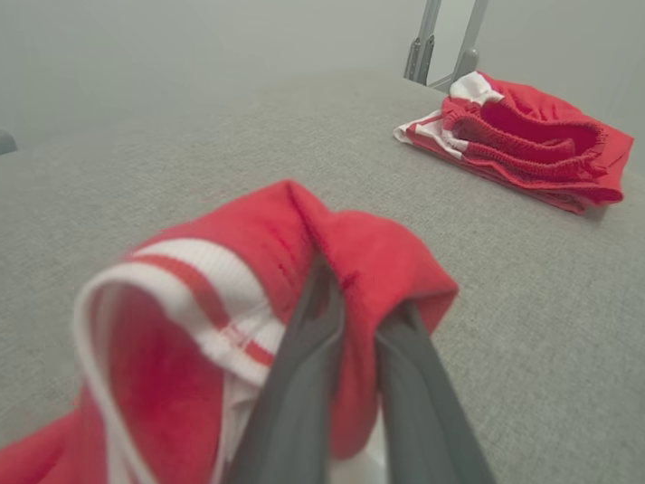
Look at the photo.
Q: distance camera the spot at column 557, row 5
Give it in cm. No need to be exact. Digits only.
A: 88
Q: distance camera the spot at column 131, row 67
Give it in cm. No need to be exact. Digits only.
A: 62
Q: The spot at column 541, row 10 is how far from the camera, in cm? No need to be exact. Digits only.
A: 90
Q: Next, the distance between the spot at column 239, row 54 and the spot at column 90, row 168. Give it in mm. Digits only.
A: 537
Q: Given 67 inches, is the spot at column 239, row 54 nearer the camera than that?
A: yes
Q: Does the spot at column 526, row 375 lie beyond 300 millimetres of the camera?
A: no
